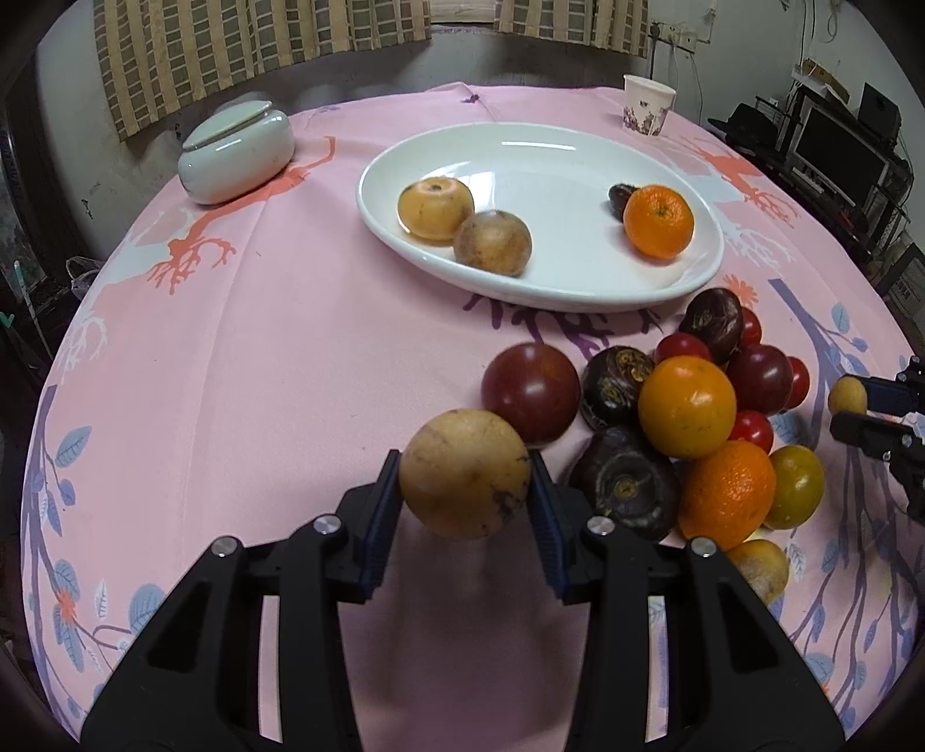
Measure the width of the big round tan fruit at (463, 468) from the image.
I'd estimate 0.040 m.
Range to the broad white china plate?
Looks like 0.268 m.
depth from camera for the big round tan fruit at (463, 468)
0.096 m, roughly.
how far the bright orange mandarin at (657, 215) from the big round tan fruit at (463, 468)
My estimate is 0.180 m.
